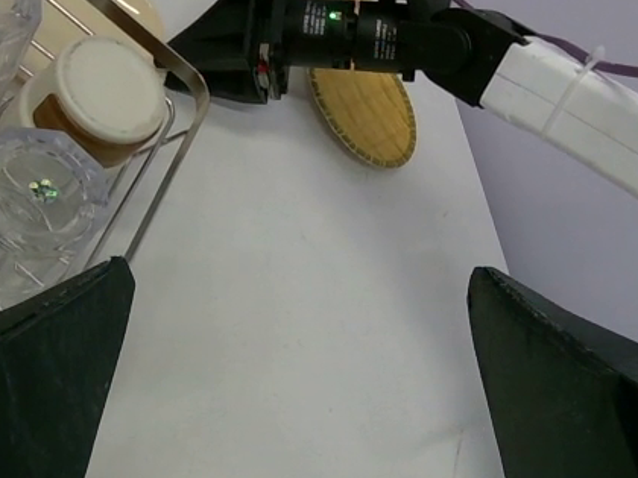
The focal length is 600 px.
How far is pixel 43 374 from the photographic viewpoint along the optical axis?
106mm

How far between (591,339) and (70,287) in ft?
0.32

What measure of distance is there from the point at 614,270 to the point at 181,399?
59.9cm

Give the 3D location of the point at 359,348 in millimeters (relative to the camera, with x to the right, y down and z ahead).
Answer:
(37, 101, 559)

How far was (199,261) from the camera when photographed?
1.523ft

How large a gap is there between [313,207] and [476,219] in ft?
1.03

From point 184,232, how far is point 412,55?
0.22 meters

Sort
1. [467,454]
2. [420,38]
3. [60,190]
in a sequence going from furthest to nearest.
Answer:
[467,454] > [420,38] > [60,190]

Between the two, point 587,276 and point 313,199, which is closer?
point 313,199

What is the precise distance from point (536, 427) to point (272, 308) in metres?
0.40

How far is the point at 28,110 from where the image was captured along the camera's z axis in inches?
12.66

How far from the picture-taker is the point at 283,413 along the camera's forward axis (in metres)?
0.47

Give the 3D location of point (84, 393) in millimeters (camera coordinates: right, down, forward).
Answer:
(-48, 32, 123)

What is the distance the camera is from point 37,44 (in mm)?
369

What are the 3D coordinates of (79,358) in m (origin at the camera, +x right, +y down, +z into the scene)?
(-0.048, 0.024, 0.121)

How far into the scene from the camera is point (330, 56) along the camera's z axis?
467 mm

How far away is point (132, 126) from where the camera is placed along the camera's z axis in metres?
0.32

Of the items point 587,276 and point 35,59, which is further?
point 587,276

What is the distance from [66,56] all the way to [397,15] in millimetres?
250

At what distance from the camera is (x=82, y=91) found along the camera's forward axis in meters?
0.31

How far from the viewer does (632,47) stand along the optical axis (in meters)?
0.76

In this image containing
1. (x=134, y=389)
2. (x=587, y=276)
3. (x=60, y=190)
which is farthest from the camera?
(x=587, y=276)

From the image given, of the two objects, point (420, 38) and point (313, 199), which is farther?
point (313, 199)
